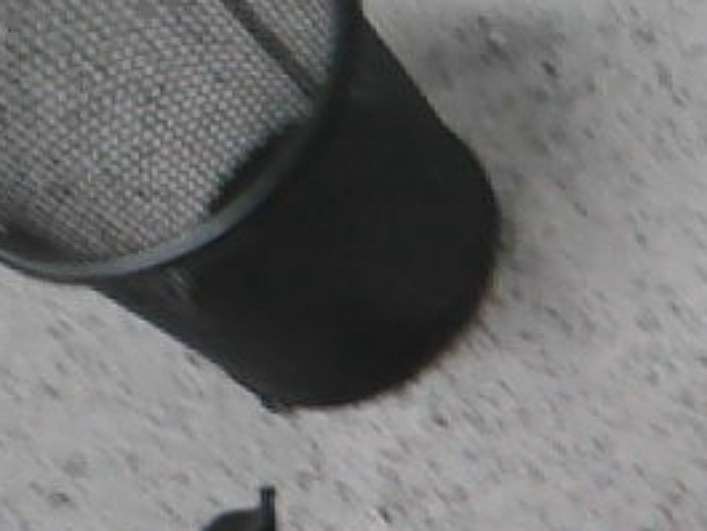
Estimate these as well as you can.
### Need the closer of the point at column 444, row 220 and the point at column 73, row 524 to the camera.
The point at column 444, row 220

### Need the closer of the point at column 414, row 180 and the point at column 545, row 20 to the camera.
The point at column 414, row 180

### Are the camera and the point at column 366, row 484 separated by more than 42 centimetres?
Nope

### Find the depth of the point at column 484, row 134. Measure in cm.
33.1 centimetres

